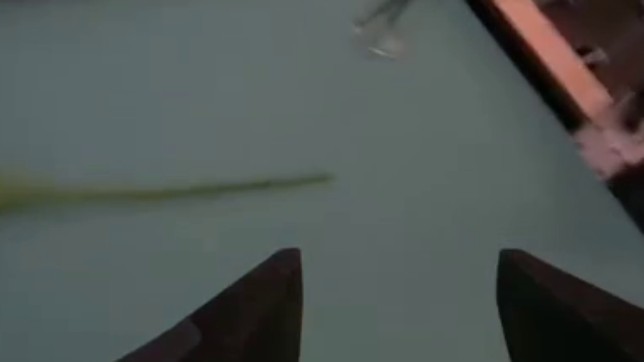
Which has more distance from the camera: the spot at (443, 315) or the spot at (534, 342)?
The spot at (443, 315), I'd say.
Does the spot at (327, 299) lie beyond 6.1 inches of the camera?
yes
The spot at (198, 32) further away than the spot at (10, 232)?
yes
